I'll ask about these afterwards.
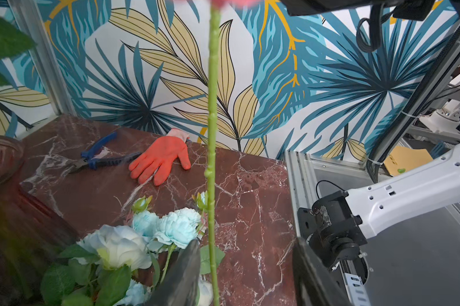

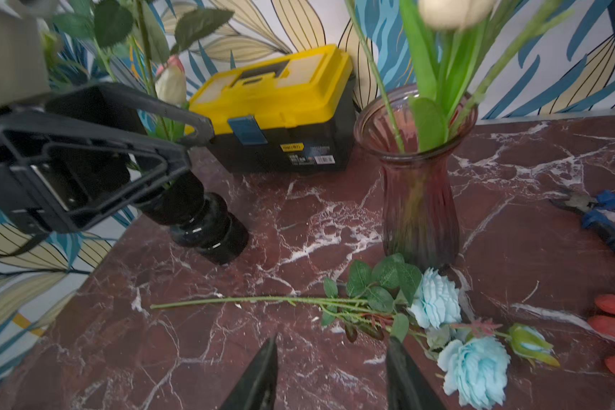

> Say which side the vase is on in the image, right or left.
Right
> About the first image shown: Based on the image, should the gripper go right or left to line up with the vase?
Left
